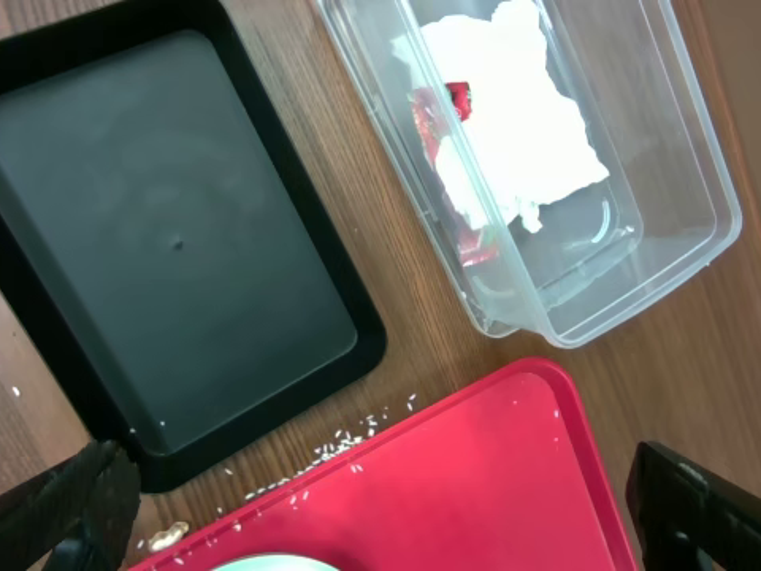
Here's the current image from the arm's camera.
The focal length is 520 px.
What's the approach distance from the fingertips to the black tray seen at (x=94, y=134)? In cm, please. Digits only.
26.7
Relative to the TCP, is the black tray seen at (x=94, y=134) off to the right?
No.
